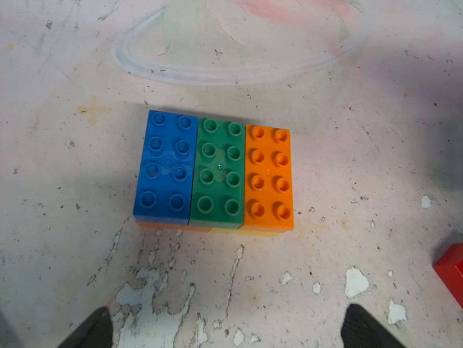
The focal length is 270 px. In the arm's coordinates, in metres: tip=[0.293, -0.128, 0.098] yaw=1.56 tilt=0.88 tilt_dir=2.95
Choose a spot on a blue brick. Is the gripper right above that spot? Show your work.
Blue brick: at (165, 176)
Spot straight below the gripper: (197, 293)
Error right in the picture: about -0.027 m
Error up in the picture: about 0.062 m
Picture right, in the arm's axes = (cos(yaw), sin(yaw)) = (cos(1.56), sin(1.56)) = (0.011, 1.000)
Picture up, in the arm's axes = (-sin(yaw), cos(yaw)) = (-1.000, 0.011)
Move = error right * picture right + error up * picture up = -0.027 * (0.011, 1.000) + 0.062 * (-1.000, 0.011) = (-0.062, -0.026) m
Target = tip + move = (0.293, -0.128) + (-0.062, -0.026) = (0.231, -0.154) m
Length of the move = sqrt((-0.062)^2 + (-0.026)^2) = 0.067 m
Lined up (within 0.02 m)? 0.067 >= 0.02, so no
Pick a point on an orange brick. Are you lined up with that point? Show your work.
Orange brick: at (267, 142)
Spot straight below the gripper: (197, 293)
Error right in the picture: about 0.038 m
Error up in the picture: about 0.086 m
Picture right, in the arm's axes = (cos(yaw), sin(yaw)) = (cos(1.56), sin(1.56)) = (0.011, 1.000)
Picture up, in the arm's axes = (-sin(yaw), cos(yaw)) = (-1.000, 0.011)
Move = error right * picture right + error up * picture up = 0.038 * (0.011, 1.000) + 0.086 * (-1.000, 0.011) = (-0.086, 0.039) m
Target = tip + move = (0.293, -0.128) + (-0.086, 0.039) = (0.207, -0.089) m
Length of the move = sqrt((-0.086)^2 + 0.039^2) = 0.094 m
Lined up (within 0.02 m)? 0.094 >= 0.02, so no
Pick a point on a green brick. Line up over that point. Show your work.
Green brick: at (219, 161)
Spot straight below the gripper: (197, 293)
Error right in the picture: about 0.005 m
Error up in the picture: about 0.072 m
Picture right, in the arm's axes = (cos(yaw), sin(yaw)) = (cos(1.56), sin(1.56)) = (0.011, 1.000)
Picture up, in the arm's axes = (-sin(yaw), cos(yaw)) = (-1.000, 0.011)
Move = error right * picture right + error up * picture up = 0.005 * (0.011, 1.000) + 0.072 * (-1.000, 0.011) = (-0.072, 0.006) m
Target = tip + move = (0.293, -0.128) + (-0.072, 0.006) = (0.221, -0.122) m
Length of the move = sqrt((-0.072)^2 + 0.006^2) = 0.072 m
Lined up before moving (within 0.02 m)? 0.072 >= 0.02, so no
